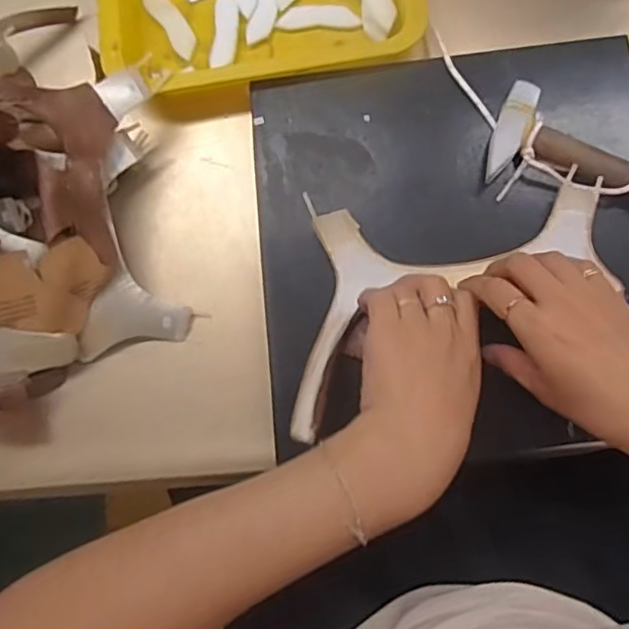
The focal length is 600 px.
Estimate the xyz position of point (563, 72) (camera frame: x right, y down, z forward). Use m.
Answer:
(0.196, -0.191, 0.428)

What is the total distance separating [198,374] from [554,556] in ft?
0.91

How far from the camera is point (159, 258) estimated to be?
0.48 meters

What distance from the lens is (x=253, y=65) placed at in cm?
47.5

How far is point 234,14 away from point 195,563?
0.40 m

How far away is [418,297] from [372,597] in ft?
0.68

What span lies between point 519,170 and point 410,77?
0.11 m

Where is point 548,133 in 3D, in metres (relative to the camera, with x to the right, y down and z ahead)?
(0.173, -0.134, 0.409)

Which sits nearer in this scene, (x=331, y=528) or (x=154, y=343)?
(x=331, y=528)

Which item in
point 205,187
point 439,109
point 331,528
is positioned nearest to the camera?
point 331,528

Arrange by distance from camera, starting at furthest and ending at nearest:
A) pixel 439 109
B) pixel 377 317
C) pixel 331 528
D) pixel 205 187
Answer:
pixel 205 187 → pixel 439 109 → pixel 377 317 → pixel 331 528

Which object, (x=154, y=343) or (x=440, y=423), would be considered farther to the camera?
(x=154, y=343)

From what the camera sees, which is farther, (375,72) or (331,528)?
(375,72)

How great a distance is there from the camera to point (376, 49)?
455 mm

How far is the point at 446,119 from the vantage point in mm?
436

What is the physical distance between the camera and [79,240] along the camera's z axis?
0.45 metres

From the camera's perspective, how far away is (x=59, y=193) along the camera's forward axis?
44.3 centimetres

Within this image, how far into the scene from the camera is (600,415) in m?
0.33

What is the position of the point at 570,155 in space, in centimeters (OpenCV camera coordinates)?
(18.6, -11.6, 40.5)

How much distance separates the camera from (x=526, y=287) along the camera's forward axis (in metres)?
0.36

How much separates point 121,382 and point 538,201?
0.34m

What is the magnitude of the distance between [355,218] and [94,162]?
0.631 ft

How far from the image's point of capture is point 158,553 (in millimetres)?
315
